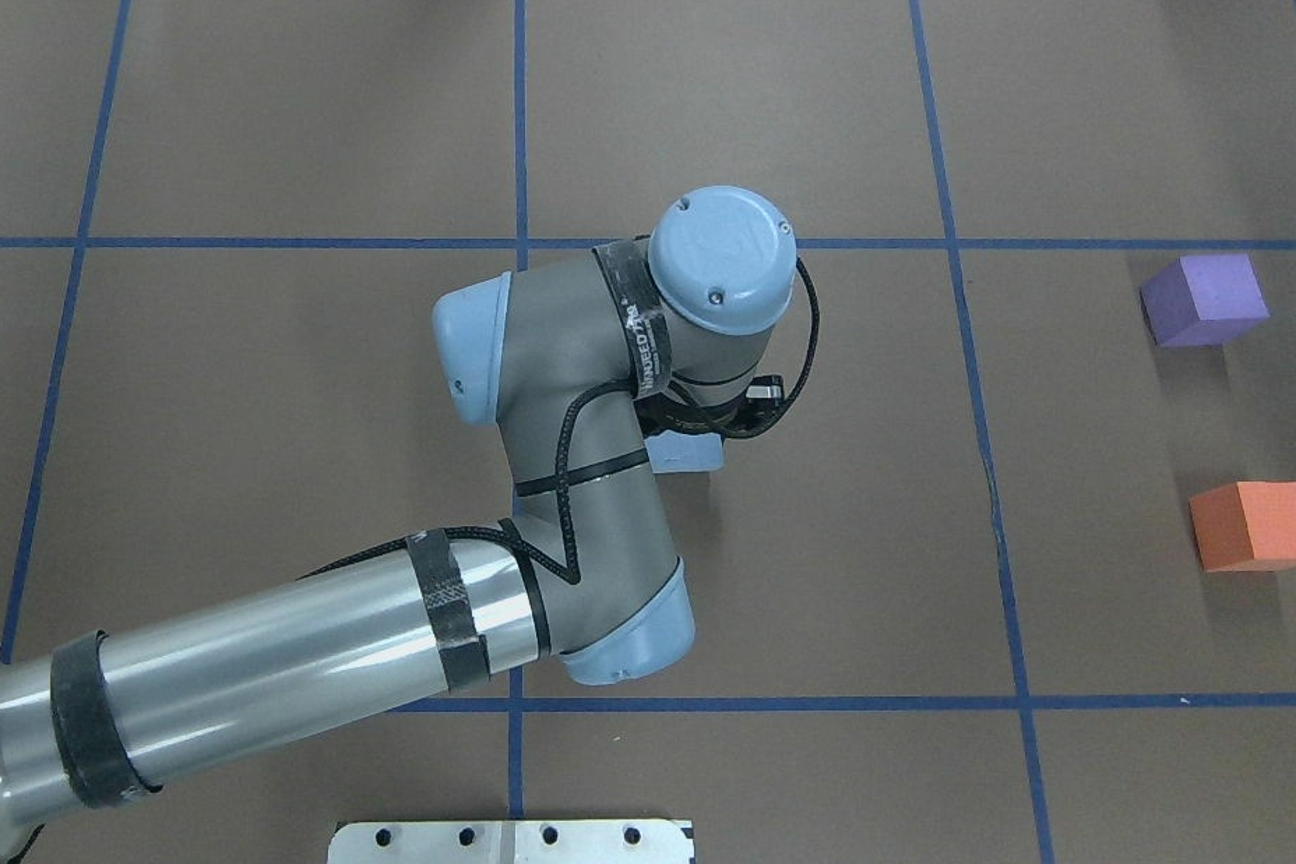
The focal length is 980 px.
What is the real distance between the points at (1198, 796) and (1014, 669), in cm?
15.5
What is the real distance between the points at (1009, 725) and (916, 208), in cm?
45.5
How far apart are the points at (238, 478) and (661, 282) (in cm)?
46.8
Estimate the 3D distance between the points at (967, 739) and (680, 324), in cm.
46.9
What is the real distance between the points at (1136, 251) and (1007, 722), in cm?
44.7
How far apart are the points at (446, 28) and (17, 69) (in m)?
0.423
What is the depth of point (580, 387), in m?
0.504
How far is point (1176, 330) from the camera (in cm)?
84.8
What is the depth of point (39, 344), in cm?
85.7
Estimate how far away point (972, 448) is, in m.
0.833
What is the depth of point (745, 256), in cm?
49.2
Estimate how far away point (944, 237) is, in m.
0.903
